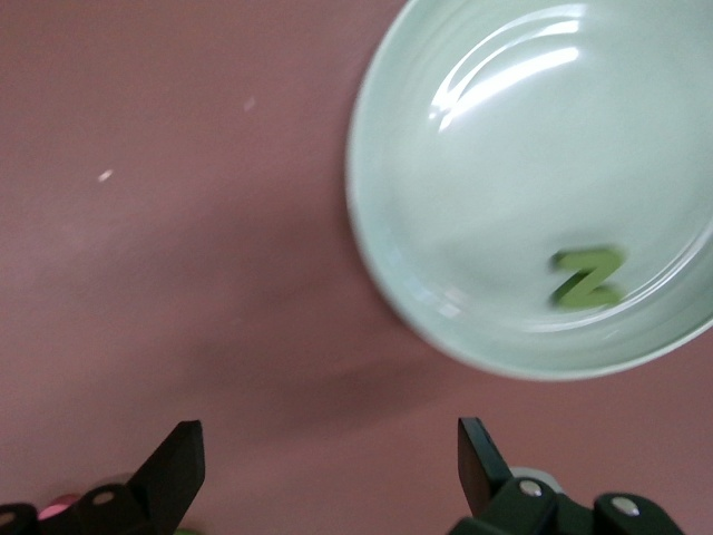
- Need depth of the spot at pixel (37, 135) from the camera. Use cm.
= 20.9
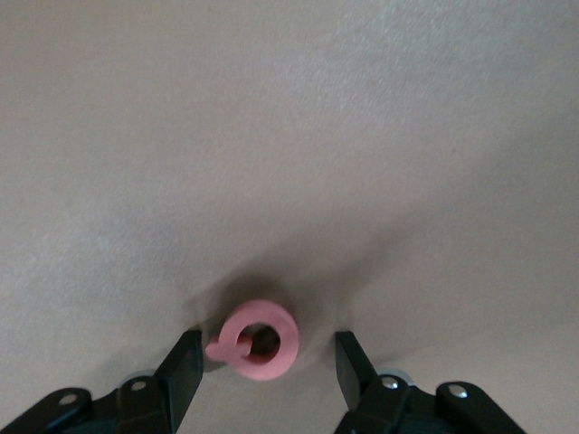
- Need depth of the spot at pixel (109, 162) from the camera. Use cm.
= 14.2
